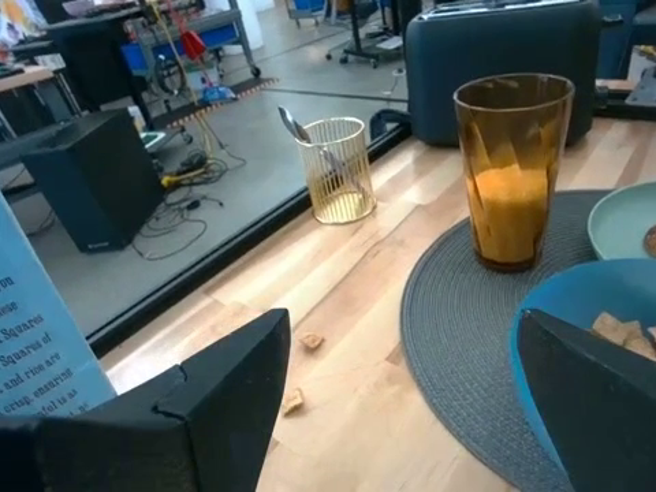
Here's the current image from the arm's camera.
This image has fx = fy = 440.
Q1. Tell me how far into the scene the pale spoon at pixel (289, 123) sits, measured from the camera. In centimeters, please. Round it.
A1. 48 centimetres

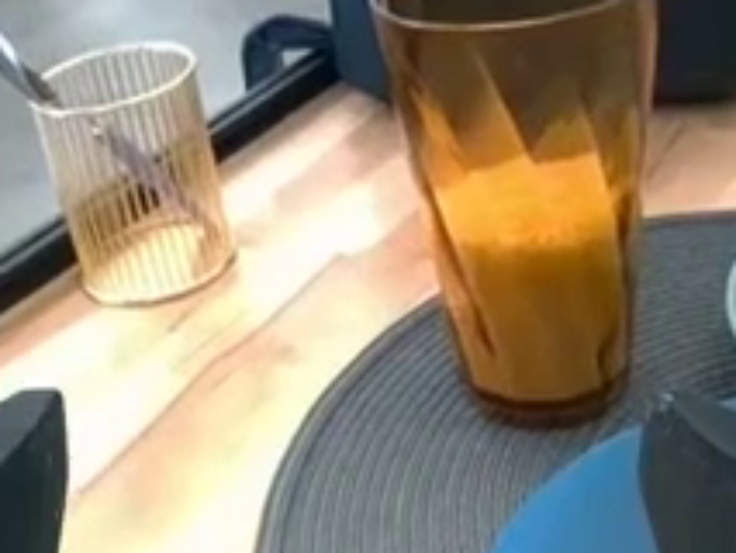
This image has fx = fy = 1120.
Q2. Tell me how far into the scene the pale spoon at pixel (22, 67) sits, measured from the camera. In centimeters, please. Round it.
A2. 48 centimetres

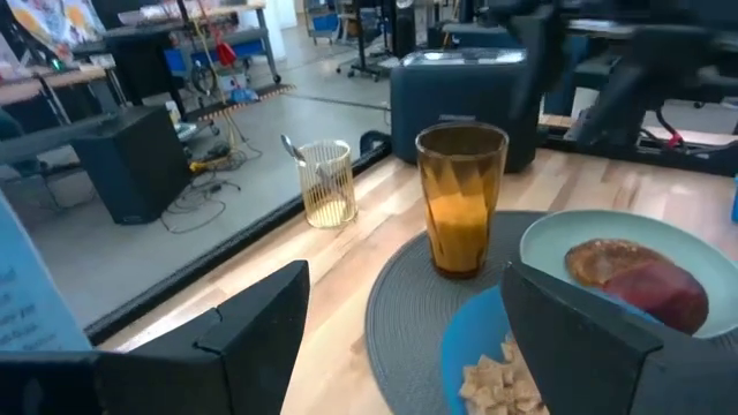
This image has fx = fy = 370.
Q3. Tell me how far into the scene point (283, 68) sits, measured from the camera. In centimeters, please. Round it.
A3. 562 centimetres

